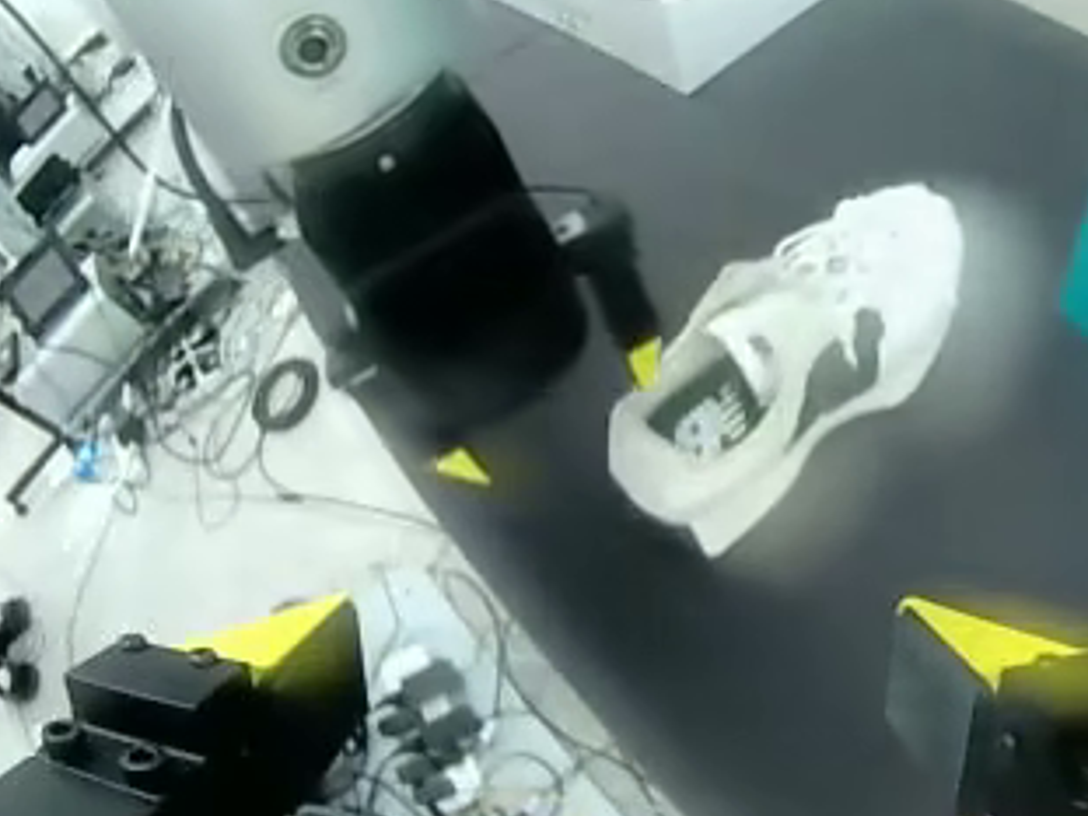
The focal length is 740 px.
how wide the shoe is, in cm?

In reality, the shoe is 12.1cm wide.

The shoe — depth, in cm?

The shoe sits 40.4cm from the camera.

